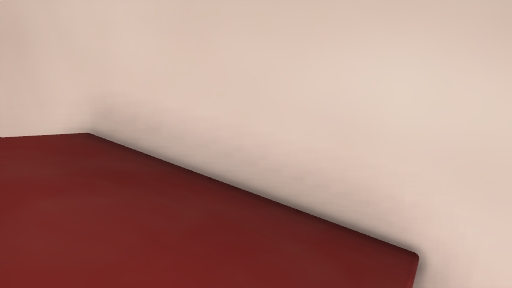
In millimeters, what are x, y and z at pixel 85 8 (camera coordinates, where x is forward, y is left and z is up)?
(316, 146, 116)

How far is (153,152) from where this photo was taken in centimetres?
29.1

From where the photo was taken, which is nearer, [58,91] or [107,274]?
[107,274]

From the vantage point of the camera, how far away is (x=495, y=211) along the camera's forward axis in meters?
0.186

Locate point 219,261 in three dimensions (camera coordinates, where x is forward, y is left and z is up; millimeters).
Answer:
(155, 15, -49)

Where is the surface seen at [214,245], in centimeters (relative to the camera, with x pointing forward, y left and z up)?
(16.8, 1.9, -4.6)

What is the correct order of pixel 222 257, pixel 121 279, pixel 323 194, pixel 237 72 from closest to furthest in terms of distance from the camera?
pixel 121 279, pixel 222 257, pixel 323 194, pixel 237 72

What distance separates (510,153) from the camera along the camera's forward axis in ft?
0.594

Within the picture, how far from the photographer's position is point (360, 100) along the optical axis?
21.3 centimetres

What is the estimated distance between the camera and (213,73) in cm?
25.9

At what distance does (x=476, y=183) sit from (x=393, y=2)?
10.5cm

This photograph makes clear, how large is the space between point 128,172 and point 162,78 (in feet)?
0.261

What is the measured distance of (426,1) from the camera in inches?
7.61

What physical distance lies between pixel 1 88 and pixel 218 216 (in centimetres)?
32.1

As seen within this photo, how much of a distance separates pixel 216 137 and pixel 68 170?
0.315 feet

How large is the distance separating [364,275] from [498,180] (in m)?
0.084

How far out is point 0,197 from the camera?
0.173 m

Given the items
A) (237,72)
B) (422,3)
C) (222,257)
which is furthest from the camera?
(237,72)

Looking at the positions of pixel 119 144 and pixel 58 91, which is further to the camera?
pixel 58 91

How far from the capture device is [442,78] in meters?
0.192

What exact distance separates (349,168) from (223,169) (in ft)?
0.292

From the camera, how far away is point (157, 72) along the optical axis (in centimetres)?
28.3

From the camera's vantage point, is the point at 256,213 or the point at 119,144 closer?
the point at 256,213
